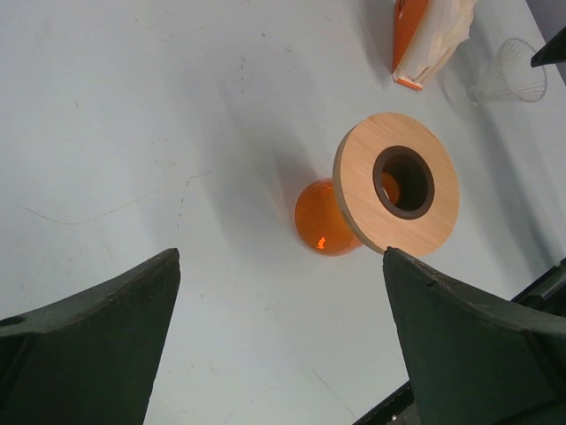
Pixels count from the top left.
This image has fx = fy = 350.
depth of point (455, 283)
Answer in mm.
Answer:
103 millimetres
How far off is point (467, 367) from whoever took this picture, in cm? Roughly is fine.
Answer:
8 centimetres
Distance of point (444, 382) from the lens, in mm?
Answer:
94 millimetres
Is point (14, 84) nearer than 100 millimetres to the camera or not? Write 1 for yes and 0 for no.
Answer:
0
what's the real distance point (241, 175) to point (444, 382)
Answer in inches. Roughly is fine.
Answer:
12 inches
